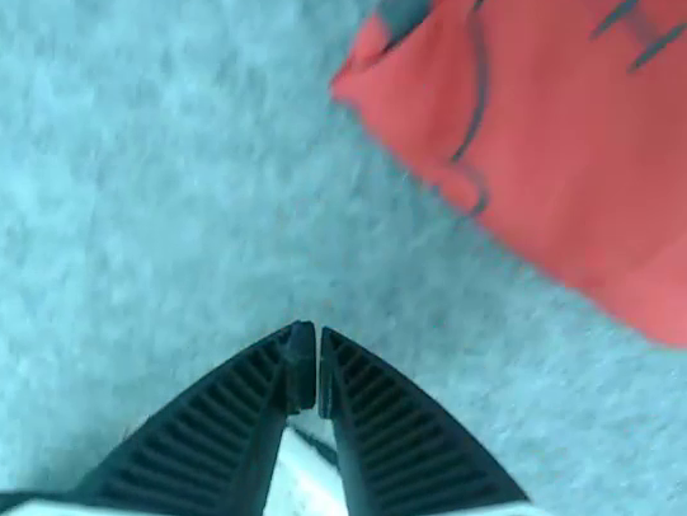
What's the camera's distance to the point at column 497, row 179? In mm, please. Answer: Around 158 mm.
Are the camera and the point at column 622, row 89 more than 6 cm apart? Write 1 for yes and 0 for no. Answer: 1
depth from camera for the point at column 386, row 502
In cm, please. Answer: Around 8.4 cm.
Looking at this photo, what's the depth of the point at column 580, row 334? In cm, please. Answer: Around 22.4 cm.
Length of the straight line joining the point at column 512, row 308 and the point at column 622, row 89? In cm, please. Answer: Around 9.6 cm.
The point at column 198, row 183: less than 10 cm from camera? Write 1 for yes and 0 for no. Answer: 0
